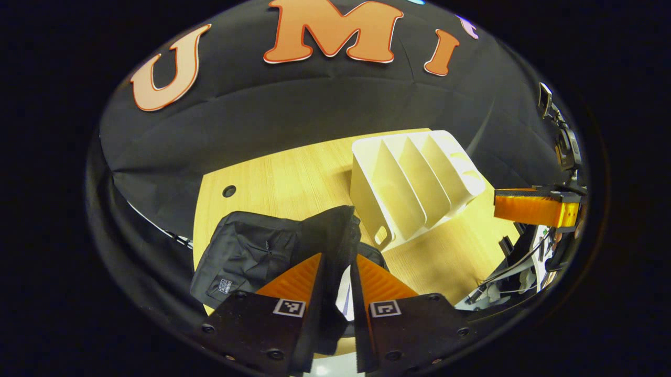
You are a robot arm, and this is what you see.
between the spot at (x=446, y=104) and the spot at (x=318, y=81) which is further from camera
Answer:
spot at (x=446, y=104)
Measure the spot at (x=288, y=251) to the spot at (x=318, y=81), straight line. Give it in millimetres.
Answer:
545
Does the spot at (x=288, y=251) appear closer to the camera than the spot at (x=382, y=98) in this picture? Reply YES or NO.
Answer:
YES.
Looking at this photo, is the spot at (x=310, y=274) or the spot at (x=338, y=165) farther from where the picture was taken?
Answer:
spot at (x=338, y=165)
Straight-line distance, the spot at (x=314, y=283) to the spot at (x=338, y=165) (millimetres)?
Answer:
548
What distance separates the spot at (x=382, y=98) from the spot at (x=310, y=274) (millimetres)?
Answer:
674
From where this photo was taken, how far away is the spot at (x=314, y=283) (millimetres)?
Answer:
90
